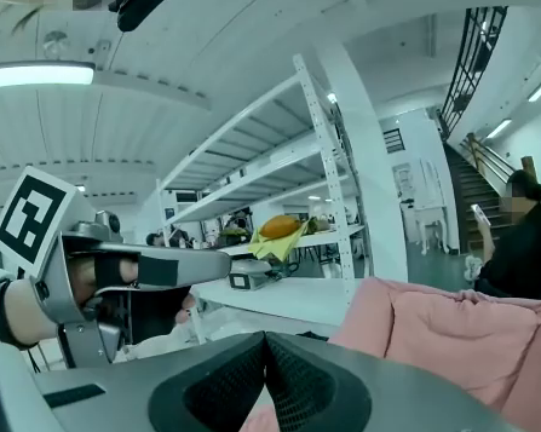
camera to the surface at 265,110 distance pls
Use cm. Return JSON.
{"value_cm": 108.5}

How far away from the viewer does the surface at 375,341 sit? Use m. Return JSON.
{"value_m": 0.400}

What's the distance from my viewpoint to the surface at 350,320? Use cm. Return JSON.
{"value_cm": 47.2}

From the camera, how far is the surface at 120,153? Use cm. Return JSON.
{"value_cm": 246.7}

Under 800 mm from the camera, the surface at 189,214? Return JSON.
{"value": false}

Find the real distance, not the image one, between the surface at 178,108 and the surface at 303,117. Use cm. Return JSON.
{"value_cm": 150.2}

